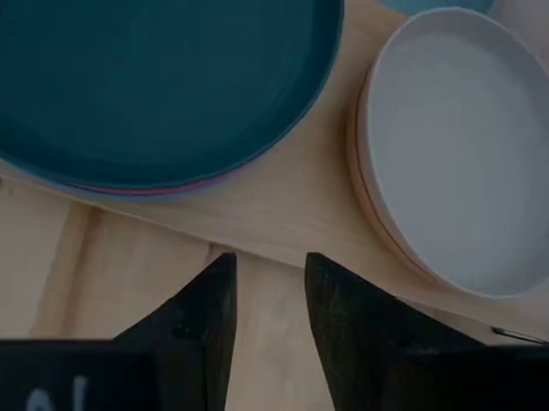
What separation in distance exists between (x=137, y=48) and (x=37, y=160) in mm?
73

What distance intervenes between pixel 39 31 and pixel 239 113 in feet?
0.329

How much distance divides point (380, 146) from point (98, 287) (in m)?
0.208

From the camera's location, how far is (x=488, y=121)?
300 millimetres

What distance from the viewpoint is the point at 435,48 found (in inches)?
10.78

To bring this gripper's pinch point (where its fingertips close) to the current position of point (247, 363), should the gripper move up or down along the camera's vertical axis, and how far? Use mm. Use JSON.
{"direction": "down", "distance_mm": 88}

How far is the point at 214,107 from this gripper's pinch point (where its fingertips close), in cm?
10.4

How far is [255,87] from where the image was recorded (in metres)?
0.188

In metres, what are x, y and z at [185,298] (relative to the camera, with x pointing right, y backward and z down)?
(-0.018, -0.074, 0.019)

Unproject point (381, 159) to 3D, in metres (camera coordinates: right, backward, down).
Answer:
(0.072, -0.258, -0.031)

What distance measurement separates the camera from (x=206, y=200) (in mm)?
212

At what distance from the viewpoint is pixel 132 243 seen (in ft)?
0.776

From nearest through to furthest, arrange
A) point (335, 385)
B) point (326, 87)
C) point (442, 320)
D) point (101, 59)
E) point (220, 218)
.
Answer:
point (335, 385), point (101, 59), point (220, 218), point (326, 87), point (442, 320)

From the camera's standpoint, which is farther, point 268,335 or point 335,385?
point 268,335

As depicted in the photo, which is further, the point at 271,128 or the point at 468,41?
the point at 468,41

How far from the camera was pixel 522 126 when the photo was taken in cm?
30.5

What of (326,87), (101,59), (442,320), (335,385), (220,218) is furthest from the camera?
(442,320)

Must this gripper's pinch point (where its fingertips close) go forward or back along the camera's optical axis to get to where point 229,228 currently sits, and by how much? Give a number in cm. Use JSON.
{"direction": "forward", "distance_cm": 10.5}

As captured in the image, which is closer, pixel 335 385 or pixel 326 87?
pixel 335 385

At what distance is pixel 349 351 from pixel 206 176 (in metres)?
0.108

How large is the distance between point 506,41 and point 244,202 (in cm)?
22.4

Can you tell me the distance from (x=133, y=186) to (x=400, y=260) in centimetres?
17.1

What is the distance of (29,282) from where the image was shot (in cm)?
21.2

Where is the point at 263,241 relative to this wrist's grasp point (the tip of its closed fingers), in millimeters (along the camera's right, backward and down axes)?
(-8, -111, 2)

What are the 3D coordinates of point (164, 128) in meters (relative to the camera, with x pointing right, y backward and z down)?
(-0.053, -0.173, -0.037)

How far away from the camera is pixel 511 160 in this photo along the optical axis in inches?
11.79

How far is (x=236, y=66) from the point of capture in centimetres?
18.8
